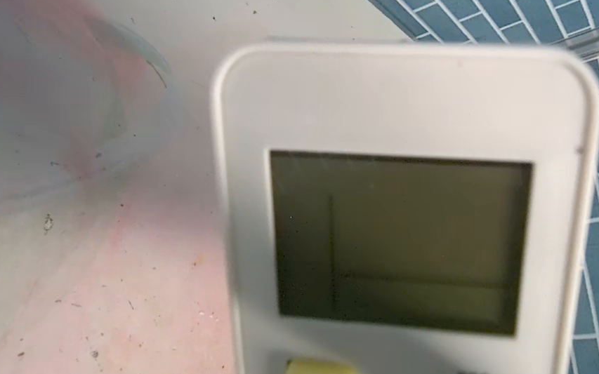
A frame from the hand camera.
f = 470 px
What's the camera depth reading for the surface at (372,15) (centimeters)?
~54.4 cm

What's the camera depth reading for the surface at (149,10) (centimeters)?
~31.7 cm

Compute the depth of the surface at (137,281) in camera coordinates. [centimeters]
~28.1 cm

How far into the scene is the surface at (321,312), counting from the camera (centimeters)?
~7.6 cm

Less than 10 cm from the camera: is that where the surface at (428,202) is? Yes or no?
yes

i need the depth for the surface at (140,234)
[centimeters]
~28.6 cm

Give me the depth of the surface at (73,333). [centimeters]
~25.3 cm

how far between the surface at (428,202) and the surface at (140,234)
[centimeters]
~24.4 cm

